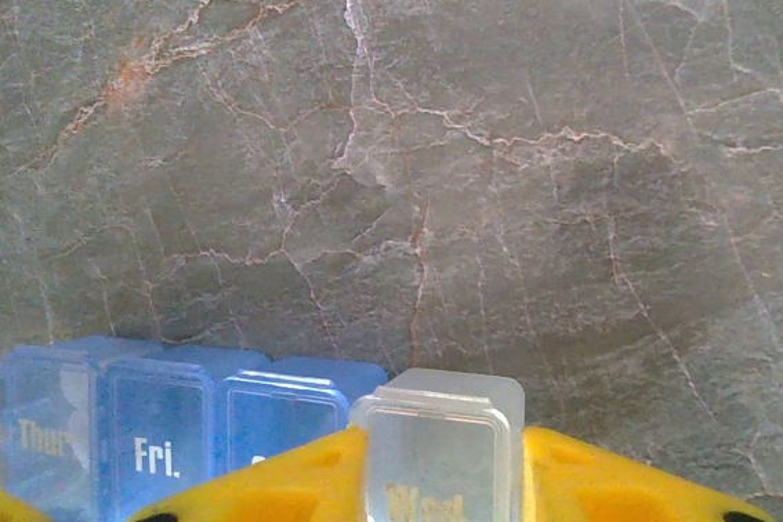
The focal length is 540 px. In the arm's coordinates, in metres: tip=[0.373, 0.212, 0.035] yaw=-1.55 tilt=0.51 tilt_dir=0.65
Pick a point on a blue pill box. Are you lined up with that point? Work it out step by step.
Blue pill box: at (50, 381)
Spot straight below the gripper: (449, 455)
Offset right in the image ≈ -0.090 m
Offset up in the image ≈ 0.006 m
Image right, in the arm's axes = (cos(yaw), sin(yaw)) = (cos(-1.55), sin(-1.55)) = (0.021, -1.000)
Image up, in the arm's axes = (-sin(yaw), cos(yaw)) = (1.000, 0.021)
Move = offset right × image right + offset up × image up = -0.090 × (0.021, -1.000) + 0.006 × (1.000, 0.021) = (0.004, 0.090) m
Target = tip + move = (0.373, 0.212) + (0.004, 0.090) = (0.377, 0.302) m
Length of the move = √(0.004² + 0.090²) = 0.090 m
Lined up (within 0.02 m)? 0.090 ≥ 0.02, so no
